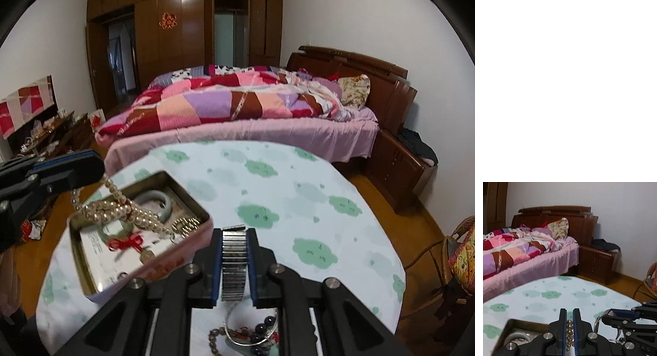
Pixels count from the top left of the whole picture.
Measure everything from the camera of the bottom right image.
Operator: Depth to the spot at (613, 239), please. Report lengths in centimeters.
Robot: 179.6 centimeters
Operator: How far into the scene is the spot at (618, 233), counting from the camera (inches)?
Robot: 67.9 inches
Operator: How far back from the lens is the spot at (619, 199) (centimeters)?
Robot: 153.2 centimeters
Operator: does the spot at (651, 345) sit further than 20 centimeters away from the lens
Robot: no
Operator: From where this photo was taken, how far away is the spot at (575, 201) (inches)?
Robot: 74.4 inches
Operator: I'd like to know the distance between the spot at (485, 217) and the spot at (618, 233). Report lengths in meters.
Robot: 3.110 meters
